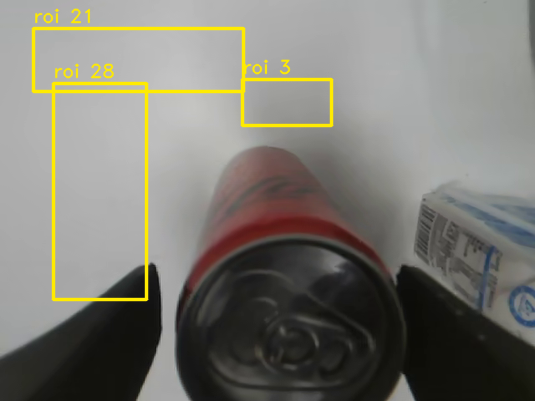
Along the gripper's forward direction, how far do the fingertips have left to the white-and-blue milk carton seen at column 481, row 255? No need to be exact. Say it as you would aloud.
Two inches.
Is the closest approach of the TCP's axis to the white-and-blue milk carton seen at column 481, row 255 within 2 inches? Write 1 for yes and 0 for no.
0
